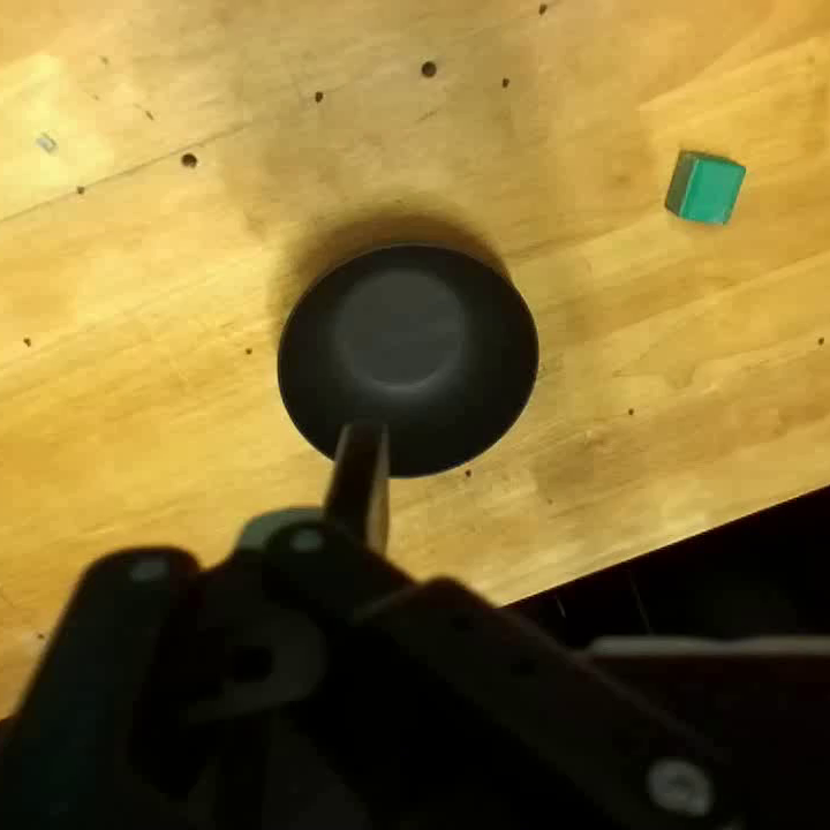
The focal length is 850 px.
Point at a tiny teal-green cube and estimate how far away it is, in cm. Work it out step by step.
Position in the image: (708, 190)
Endpoints: (671, 178), (737, 198)
Apparent size = √((737 - 671)² + (198 - 178)²) = 69 px
Physical size ≈ 4.6 cm
Distance from the camera = focal length · physical size / apparent size = 850 · 4.6 / 69 = 56.7 cm
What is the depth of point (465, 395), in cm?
60.8
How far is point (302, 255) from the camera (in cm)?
56.5
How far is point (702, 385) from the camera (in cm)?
65.7
